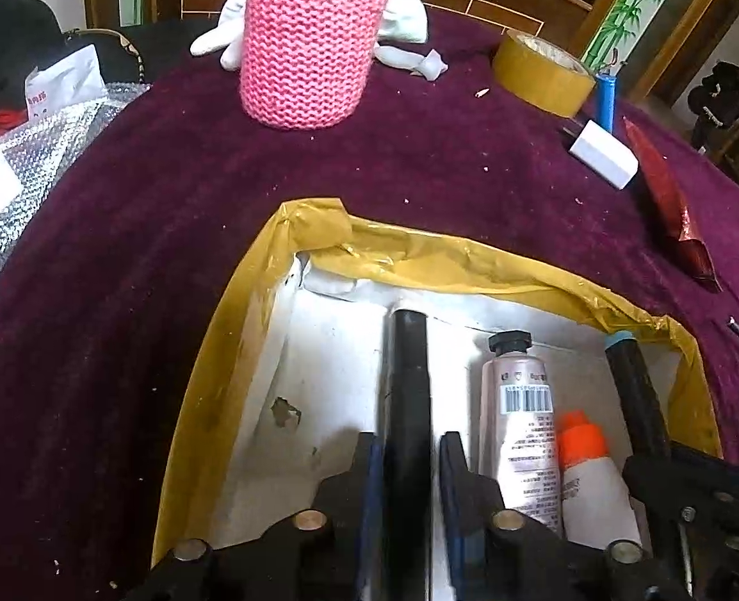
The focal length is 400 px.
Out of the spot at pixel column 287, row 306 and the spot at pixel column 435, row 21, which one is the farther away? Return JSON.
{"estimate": "spot at pixel column 435, row 21"}

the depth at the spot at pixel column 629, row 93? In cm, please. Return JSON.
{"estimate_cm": 88.9}

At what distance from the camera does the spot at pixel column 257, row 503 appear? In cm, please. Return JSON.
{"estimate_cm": 10.6}

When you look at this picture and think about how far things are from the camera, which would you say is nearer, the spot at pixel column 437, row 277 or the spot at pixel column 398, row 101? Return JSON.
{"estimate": "spot at pixel column 437, row 277"}

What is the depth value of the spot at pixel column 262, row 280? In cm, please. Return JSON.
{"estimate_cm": 10.7}

